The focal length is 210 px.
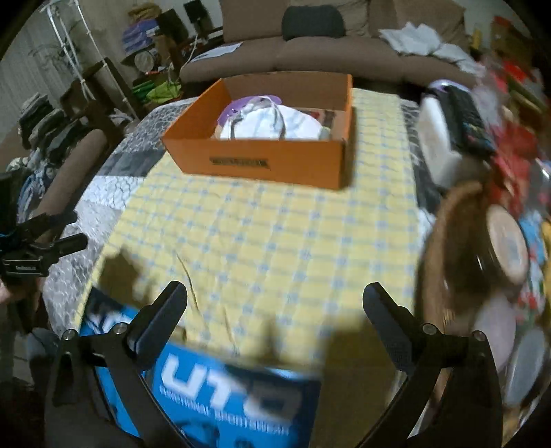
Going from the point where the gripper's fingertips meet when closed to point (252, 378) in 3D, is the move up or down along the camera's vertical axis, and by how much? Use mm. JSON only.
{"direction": "down", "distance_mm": 100}

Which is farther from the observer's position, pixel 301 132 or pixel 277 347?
pixel 301 132

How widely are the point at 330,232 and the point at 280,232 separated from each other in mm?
67

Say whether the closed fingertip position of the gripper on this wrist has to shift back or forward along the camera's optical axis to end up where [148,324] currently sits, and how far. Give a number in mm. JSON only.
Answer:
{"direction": "back", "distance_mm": 62}

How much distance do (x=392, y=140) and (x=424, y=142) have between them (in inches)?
2.68

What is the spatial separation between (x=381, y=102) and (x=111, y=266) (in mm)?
689

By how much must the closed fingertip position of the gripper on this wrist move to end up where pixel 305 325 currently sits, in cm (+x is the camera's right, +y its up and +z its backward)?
(3.5, -8.0, -8.9)

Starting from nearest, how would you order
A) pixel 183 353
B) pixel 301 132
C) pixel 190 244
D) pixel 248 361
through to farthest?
pixel 183 353, pixel 248 361, pixel 190 244, pixel 301 132

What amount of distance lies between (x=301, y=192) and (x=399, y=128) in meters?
0.268

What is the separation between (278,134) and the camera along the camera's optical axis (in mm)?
349

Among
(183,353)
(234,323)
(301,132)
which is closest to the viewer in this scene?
(183,353)

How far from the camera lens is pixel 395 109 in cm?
39.0

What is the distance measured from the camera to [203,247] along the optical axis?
296 millimetres

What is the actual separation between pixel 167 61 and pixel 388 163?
191.8 cm

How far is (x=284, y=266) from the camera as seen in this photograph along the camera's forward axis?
10.26 inches

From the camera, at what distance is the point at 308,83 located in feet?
1.236

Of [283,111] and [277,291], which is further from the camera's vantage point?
[283,111]

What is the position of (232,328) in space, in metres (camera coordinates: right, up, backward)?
(-0.049, -0.127, -0.230)

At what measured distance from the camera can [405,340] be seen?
0.060m

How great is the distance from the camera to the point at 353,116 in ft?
1.280

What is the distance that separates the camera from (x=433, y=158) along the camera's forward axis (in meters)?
0.255

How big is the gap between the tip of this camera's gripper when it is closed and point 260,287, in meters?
0.131

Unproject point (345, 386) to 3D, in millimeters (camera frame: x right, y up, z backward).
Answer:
(78, -178, -171)

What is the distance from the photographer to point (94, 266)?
0.320 meters

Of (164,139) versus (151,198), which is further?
(151,198)

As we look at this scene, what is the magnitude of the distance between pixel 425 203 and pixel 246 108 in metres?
0.374

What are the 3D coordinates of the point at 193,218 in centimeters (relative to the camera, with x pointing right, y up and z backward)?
(-12.9, 0.7, -32.7)
